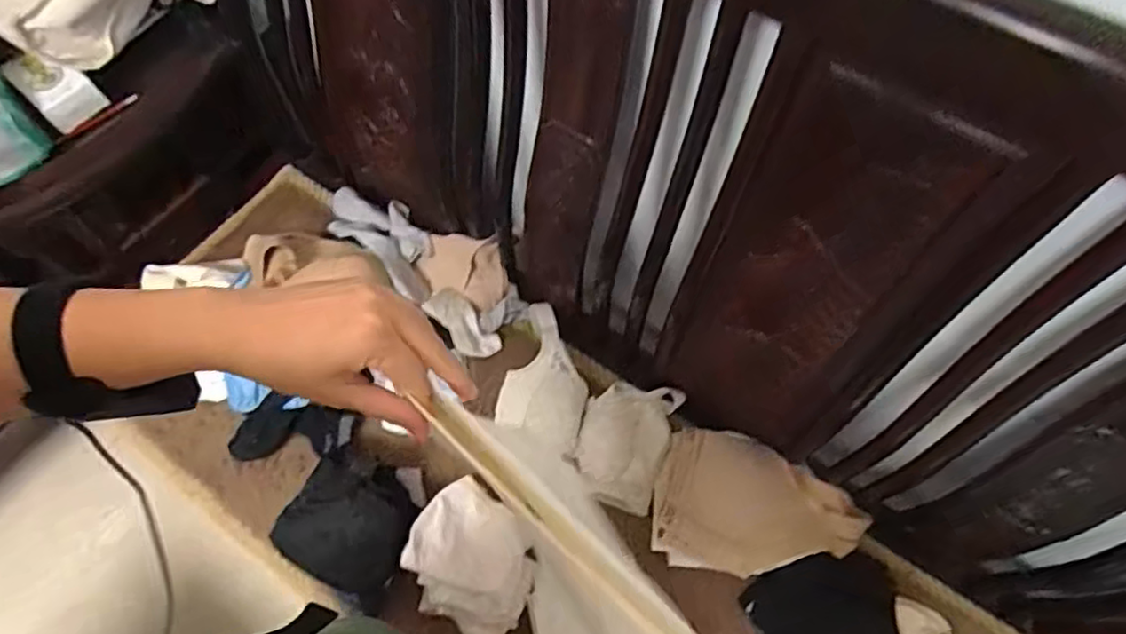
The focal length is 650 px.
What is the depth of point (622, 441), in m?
0.916
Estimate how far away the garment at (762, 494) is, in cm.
86.5
